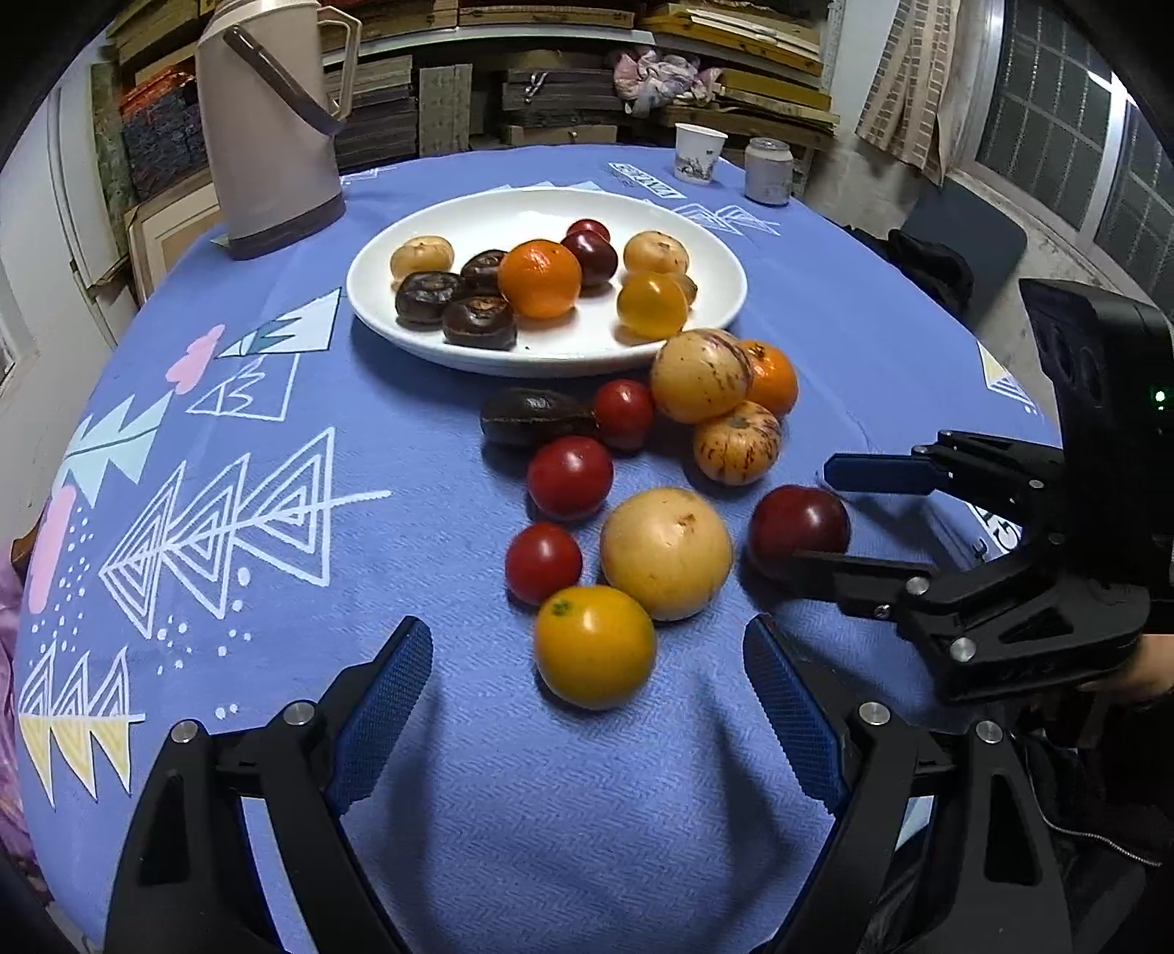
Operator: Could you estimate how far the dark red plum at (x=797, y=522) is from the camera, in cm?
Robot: 14.6 centimetres
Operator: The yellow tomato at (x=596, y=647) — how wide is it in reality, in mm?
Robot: 35 millimetres
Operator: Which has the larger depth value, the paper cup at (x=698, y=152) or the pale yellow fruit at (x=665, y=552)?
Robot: the paper cup
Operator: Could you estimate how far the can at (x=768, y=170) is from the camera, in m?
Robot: 0.435 metres
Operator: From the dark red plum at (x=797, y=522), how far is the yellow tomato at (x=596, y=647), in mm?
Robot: 83 millimetres
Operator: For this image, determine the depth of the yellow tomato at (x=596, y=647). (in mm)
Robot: 117 millimetres
